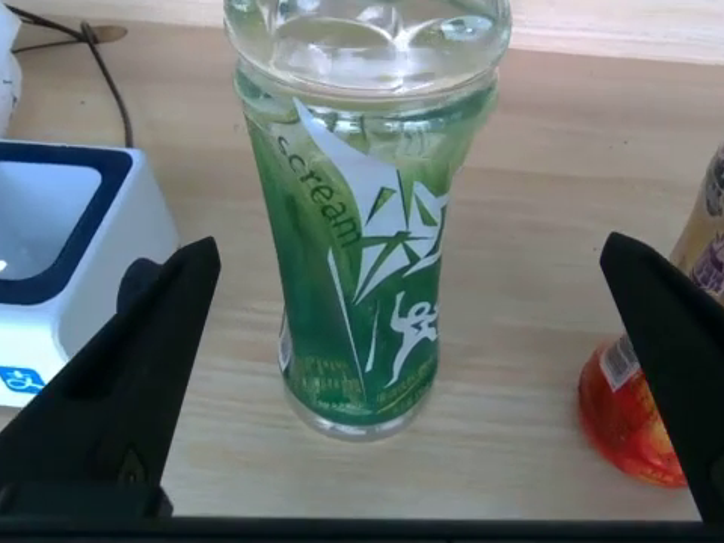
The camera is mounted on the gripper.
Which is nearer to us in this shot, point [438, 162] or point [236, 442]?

point [438, 162]

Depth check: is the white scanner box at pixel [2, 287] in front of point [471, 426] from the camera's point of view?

Yes

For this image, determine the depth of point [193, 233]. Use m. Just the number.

0.309

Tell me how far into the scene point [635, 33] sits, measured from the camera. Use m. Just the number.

0.467

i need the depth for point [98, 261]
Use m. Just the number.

0.210

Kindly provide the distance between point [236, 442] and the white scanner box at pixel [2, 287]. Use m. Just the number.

0.111

